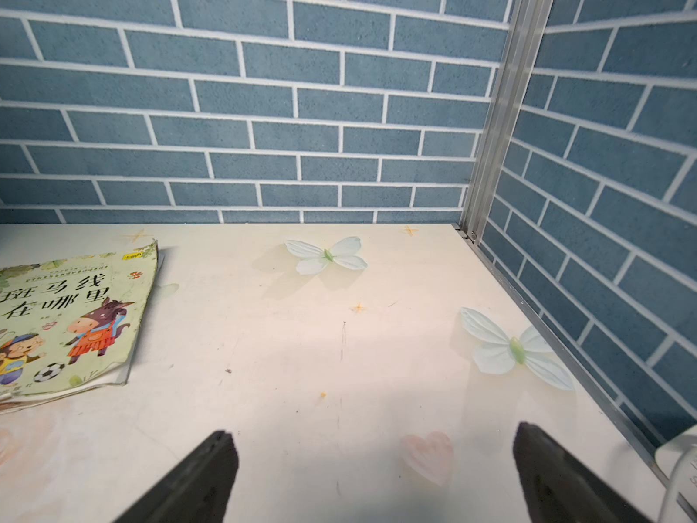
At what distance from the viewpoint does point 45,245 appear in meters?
0.39

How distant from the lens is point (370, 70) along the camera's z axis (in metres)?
0.40

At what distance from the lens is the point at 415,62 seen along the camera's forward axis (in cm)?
39.9

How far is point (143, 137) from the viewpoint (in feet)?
1.38

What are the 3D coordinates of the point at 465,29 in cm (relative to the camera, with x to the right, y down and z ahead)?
(15.5, -28.4, 38.6)

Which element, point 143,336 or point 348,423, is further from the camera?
point 143,336

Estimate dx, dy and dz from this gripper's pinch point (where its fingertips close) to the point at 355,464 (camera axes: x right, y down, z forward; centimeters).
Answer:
(-0.2, 7.2, 9.8)

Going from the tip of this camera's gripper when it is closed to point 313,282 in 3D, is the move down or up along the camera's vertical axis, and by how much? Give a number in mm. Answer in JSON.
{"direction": "up", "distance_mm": 30}

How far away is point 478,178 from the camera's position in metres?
0.47

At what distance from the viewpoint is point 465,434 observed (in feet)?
0.69

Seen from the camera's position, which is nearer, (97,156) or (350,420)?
(350,420)

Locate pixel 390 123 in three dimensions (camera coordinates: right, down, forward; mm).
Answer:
(63, -188, 433)

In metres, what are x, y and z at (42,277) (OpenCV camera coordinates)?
(-0.318, 0.016, 0.327)

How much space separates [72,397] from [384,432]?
9.07 inches

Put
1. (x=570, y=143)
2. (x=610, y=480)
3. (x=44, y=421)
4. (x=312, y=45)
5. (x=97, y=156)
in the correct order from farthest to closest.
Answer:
(x=97, y=156)
(x=312, y=45)
(x=570, y=143)
(x=44, y=421)
(x=610, y=480)

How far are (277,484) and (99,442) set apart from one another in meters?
0.12

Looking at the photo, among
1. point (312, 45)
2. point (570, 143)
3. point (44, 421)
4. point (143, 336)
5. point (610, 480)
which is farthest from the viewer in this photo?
point (312, 45)

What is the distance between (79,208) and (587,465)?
65.4 centimetres

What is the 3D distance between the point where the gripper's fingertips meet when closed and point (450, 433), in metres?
0.15

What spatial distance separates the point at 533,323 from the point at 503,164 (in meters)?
0.24

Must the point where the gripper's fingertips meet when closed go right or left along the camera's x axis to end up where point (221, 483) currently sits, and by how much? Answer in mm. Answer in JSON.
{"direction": "left", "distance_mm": 45}

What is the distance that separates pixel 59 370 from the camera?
0.24 metres

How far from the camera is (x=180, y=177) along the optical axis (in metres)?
0.45

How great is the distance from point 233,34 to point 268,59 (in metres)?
0.04

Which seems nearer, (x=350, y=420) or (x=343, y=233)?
(x=350, y=420)

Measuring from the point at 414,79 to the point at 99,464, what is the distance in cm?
48.2

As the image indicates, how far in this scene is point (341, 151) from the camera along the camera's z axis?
44.8 cm
